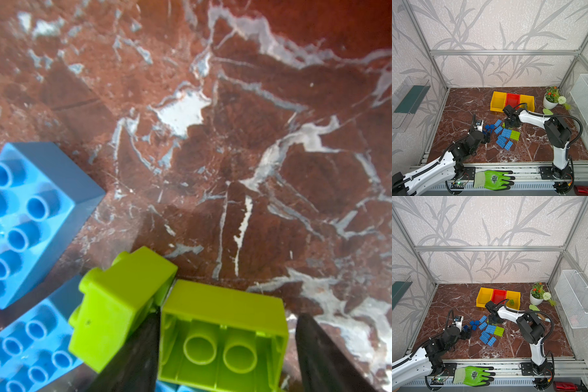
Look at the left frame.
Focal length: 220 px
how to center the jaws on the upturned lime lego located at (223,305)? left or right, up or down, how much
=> Left 0.0 centimeters / up 1.2 centimeters.
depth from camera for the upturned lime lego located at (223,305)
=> 8.7 centimeters.
